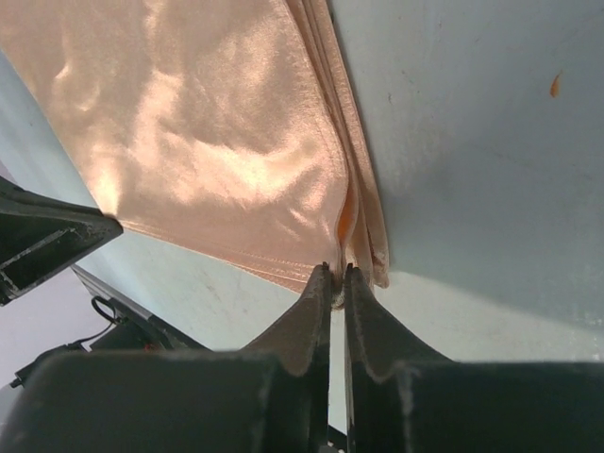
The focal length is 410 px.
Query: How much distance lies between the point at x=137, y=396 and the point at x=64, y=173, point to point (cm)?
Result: Roughly 44.7 centimeters
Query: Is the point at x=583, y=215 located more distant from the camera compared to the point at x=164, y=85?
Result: Nope
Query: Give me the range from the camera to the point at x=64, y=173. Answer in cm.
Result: Roughly 41.8 centimeters
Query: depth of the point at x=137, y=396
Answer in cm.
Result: Roughly 3.2 centimeters
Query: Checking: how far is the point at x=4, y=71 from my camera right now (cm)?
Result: Roughly 36.0 centimeters
